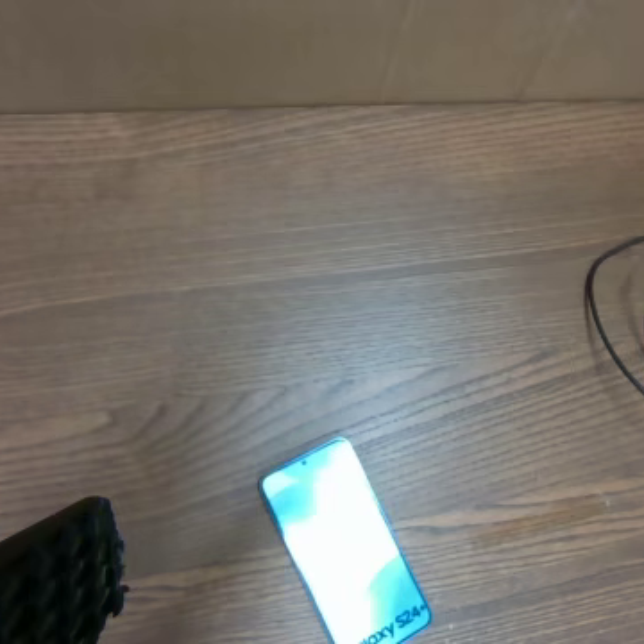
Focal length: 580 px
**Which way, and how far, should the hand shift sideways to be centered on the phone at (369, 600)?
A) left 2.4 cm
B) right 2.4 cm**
A

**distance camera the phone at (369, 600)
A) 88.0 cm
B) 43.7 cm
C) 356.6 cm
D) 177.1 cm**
B

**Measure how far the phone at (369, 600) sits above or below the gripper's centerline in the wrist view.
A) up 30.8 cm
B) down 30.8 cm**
B

